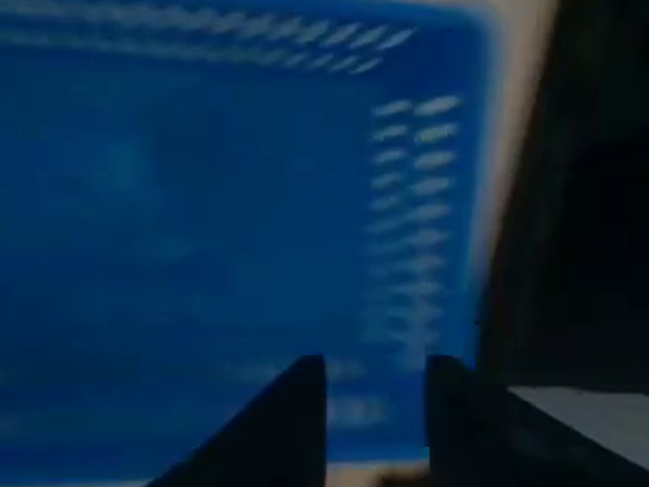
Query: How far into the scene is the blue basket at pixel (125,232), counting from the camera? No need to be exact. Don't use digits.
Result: one hundred ninety-one millimetres
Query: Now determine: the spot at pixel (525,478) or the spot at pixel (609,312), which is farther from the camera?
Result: the spot at pixel (609,312)
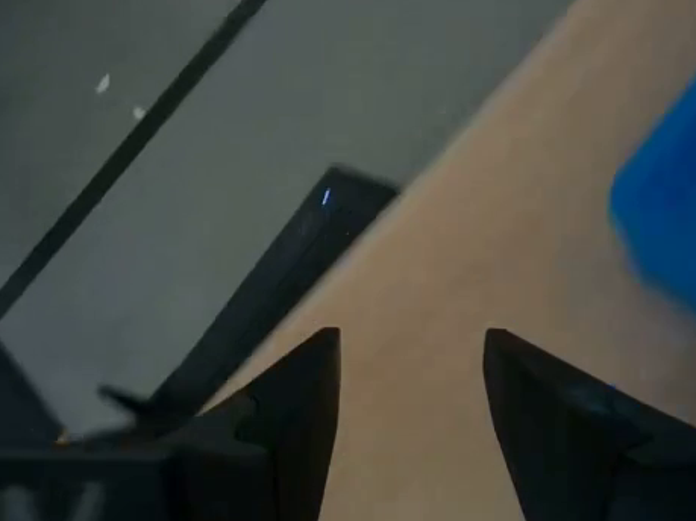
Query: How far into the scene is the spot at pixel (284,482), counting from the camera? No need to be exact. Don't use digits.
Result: sixty-one millimetres
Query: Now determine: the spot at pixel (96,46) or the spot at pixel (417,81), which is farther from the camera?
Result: the spot at pixel (96,46)
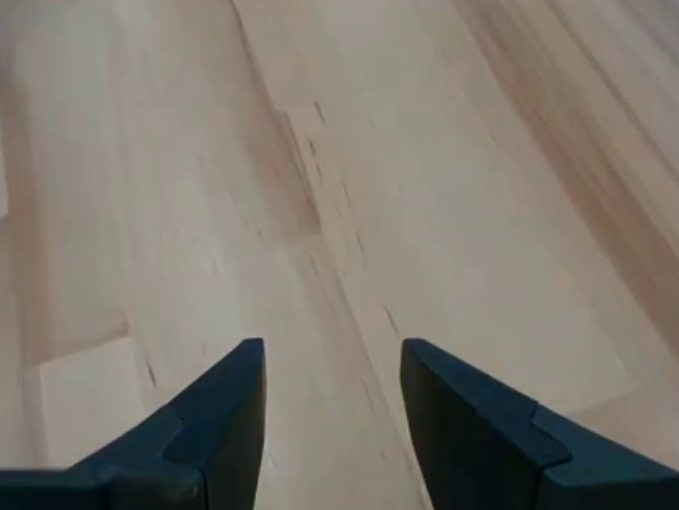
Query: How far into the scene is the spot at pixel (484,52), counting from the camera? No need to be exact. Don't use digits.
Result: two hundred eighty-six millimetres
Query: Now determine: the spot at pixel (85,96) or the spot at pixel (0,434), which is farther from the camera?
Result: the spot at pixel (85,96)
